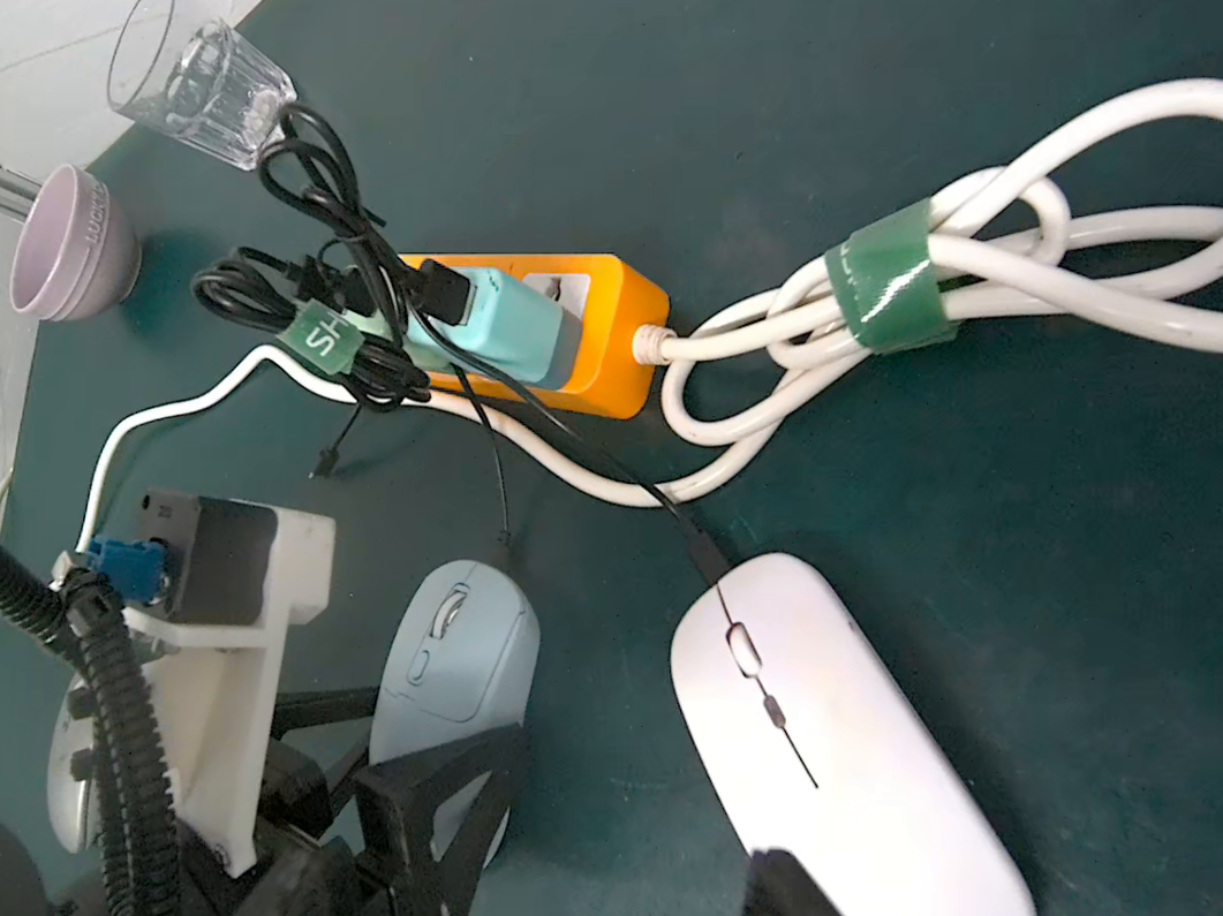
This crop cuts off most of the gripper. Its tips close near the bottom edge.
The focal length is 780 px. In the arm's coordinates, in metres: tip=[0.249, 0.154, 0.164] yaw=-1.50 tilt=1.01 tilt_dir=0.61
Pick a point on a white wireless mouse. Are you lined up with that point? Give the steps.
White wireless mouse: at (837, 782)
Spot straight below the gripper: (869, 835)
Gap right in the image: about -0.006 m
Gap up in the image: about 0.011 m
Image right, in the arm's axes = (cos(yaw), sin(yaw)) = (cos(-1.50), sin(-1.50)) = (0.071, -0.997)
Image up, in the arm's axes = (-sin(yaw), cos(yaw)) = (0.997, 0.071)
Move = gap right * image right + gap up * image up = -0.006 * (0.071, -0.997) + 0.011 * (0.997, 0.071) = (0.011, 0.007) m
Target = tip + move = (0.249, 0.154) + (0.011, 0.007) = (0.260, 0.161) m
Distance to move = sqrt(0.011^2 + 0.007^2) = 0.013 m
Lined up (within 0.02 m)? 0.013 < 0.02, so yes
